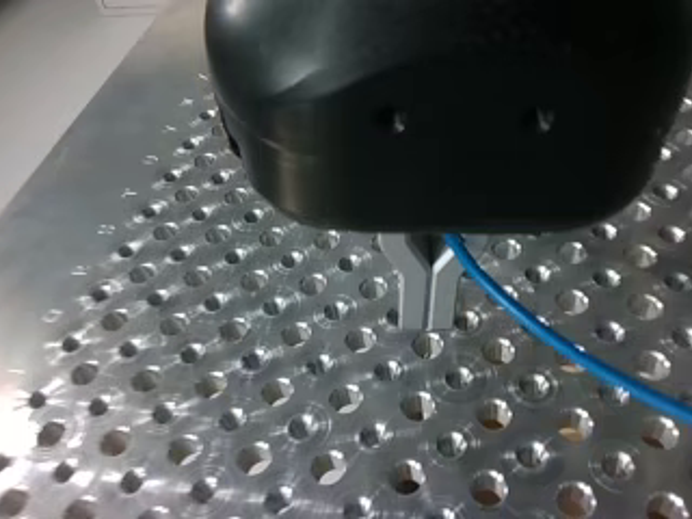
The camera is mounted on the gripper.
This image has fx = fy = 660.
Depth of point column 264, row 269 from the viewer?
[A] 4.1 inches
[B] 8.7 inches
[B]
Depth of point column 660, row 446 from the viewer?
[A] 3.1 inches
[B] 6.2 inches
[B]
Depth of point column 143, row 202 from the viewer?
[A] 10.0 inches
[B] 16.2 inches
[A]
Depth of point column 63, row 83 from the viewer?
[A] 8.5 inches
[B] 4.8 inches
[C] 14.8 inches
[C]
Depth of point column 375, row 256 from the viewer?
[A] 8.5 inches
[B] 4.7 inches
[A]
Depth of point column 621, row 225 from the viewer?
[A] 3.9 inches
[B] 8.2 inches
[B]
